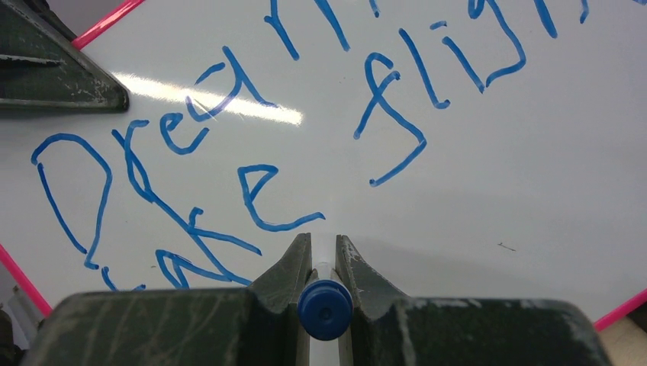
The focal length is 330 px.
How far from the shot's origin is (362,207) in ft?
0.59

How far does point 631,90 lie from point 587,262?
94 millimetres

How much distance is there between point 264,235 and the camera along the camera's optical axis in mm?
184

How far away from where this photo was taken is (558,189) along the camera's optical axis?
17.6cm

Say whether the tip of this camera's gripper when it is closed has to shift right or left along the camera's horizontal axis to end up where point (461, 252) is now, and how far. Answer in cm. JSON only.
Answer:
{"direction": "right", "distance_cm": 7.4}

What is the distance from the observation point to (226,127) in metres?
0.18

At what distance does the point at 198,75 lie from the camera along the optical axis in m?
0.18

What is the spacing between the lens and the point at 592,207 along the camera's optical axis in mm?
177

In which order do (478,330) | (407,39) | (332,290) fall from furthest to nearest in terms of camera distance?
(407,39), (332,290), (478,330)

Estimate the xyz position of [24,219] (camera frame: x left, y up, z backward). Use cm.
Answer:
(17.4, -1.9, -18.7)

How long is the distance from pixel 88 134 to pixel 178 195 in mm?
61

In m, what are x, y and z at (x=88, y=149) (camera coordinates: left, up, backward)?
(0.135, 0.021, -0.182)

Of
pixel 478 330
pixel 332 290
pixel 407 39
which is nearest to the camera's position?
pixel 478 330

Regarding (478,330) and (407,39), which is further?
(407,39)

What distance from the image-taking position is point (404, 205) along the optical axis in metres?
0.18

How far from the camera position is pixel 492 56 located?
17.3cm

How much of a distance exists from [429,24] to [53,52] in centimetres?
19.5

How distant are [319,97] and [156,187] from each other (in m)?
0.10

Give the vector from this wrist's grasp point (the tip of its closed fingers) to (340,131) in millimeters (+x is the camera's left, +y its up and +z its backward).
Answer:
(-8, 56, -30)

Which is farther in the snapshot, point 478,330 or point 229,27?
point 229,27

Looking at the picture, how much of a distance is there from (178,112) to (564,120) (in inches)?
8.15

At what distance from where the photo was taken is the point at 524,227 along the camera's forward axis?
0.586 feet

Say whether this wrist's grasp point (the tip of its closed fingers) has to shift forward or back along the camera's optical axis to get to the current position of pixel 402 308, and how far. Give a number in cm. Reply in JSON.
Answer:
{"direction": "back", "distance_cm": 11.2}

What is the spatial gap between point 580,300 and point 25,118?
0.32 metres

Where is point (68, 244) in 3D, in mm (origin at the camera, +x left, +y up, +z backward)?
(150, -33, -187)

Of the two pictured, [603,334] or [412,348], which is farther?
[603,334]

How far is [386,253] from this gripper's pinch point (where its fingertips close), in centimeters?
4.8
